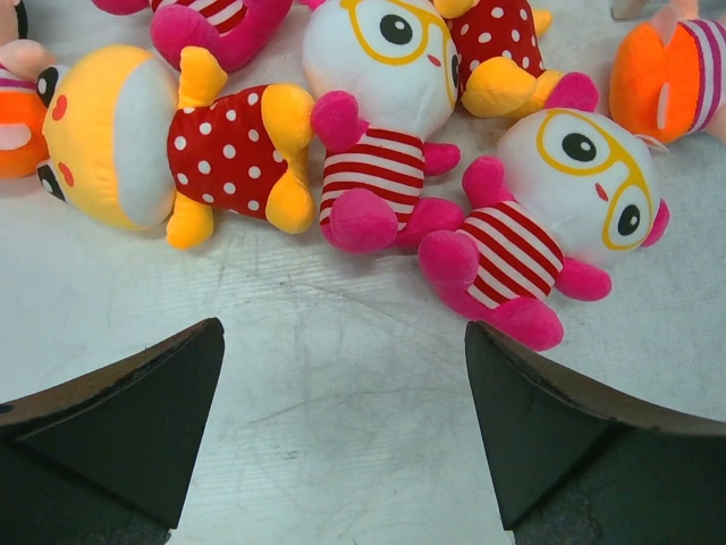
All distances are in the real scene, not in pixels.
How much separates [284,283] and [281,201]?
0.075m

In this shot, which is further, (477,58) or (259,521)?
(259,521)

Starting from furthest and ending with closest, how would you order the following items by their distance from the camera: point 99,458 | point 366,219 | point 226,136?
point 226,136, point 366,219, point 99,458

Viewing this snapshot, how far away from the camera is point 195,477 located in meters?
0.332

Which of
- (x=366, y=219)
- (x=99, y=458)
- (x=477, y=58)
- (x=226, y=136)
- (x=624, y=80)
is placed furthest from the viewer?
(x=624, y=80)

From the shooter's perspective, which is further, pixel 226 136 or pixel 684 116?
pixel 684 116

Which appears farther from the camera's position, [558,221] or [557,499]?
[558,221]

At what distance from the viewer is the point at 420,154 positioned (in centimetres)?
30.2

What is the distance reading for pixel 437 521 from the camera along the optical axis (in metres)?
0.339

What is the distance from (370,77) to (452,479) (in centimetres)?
29.4

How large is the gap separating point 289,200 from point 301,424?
168mm

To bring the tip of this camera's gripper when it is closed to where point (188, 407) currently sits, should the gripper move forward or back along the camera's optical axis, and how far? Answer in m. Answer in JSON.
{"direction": "back", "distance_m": 0.030}

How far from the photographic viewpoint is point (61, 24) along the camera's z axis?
1.159 ft

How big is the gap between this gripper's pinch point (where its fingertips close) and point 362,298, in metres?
0.202

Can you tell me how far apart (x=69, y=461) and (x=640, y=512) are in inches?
3.37

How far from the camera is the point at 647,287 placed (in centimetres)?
36.5

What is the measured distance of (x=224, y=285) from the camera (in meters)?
0.346

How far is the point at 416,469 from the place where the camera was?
342 mm

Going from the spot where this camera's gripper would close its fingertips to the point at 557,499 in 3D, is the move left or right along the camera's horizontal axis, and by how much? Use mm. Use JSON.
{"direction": "right", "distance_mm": 41}

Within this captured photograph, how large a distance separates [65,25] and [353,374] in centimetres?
36.0

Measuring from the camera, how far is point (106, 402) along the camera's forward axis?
0.081m

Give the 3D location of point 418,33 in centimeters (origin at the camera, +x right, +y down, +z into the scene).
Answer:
(3.6, -15.4, 27.9)

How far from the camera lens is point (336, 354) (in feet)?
1.135

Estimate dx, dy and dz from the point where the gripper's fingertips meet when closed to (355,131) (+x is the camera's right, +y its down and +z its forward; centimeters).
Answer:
(0.2, -10.7, 12.3)

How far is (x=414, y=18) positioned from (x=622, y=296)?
0.268 meters

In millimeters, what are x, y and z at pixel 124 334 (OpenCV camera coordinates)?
(-180, 43, 338)

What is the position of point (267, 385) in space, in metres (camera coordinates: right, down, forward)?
(-0.071, 0.082, 0.341)
